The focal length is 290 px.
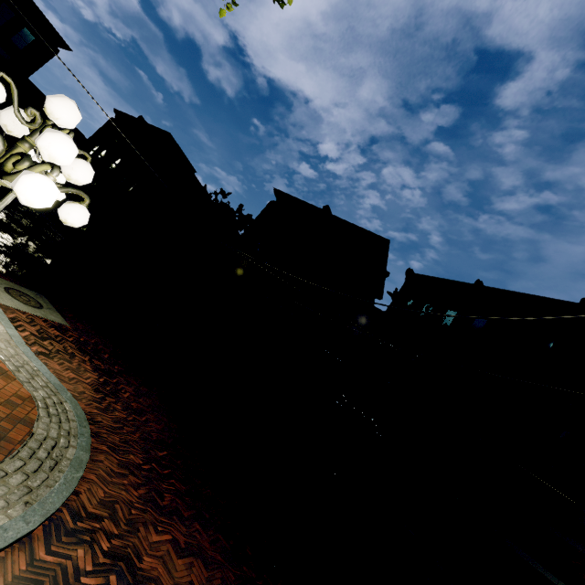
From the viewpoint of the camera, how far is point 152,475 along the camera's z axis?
5.67m

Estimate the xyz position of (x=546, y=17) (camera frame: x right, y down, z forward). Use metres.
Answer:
(61.95, -67.08, 71.44)

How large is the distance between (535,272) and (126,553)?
94.0 metres

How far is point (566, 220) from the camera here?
233 feet

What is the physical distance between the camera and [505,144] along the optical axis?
79.2 m

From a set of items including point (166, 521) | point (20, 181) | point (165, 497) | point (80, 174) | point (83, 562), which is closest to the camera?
point (20, 181)

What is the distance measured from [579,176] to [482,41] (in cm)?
4512

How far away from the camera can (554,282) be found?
70688 mm

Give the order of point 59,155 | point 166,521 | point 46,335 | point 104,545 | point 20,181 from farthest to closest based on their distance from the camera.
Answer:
point 46,335 → point 166,521 → point 104,545 → point 59,155 → point 20,181

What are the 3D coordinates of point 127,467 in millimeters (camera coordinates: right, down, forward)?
(-3047, 3233, 5402)

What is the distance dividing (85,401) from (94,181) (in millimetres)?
34229

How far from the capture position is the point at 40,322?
27.0ft

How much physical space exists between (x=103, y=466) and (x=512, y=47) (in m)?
115

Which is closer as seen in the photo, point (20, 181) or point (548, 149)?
point (20, 181)

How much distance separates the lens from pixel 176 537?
473cm

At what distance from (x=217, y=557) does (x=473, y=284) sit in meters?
19.3

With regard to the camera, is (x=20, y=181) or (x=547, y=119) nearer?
(x=20, y=181)

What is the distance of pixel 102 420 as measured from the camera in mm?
6152

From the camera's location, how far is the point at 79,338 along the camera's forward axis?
908 cm

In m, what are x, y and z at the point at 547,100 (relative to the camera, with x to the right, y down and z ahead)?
(64.08, -48.43, 73.62)

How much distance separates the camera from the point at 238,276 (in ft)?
80.5

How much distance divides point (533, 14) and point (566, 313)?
10156 cm

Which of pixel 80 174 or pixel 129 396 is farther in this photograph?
pixel 129 396
